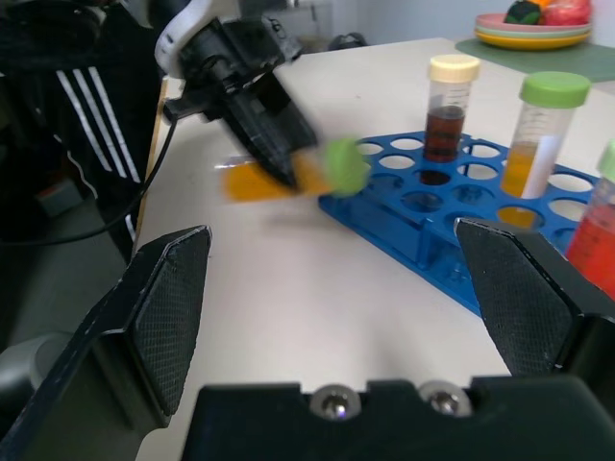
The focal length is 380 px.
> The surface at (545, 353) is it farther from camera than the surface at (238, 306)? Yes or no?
No
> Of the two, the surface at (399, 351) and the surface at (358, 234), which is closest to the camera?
Should be the surface at (399, 351).
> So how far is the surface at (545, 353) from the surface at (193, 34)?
About 22.4 cm, straight-line.
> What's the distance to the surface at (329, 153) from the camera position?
24.1 cm, roughly.
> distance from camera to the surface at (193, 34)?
About 21.3 cm from the camera.
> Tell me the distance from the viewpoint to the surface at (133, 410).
It's about 6.7 cm away.
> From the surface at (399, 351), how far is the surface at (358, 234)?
I'd say 10.9 cm.
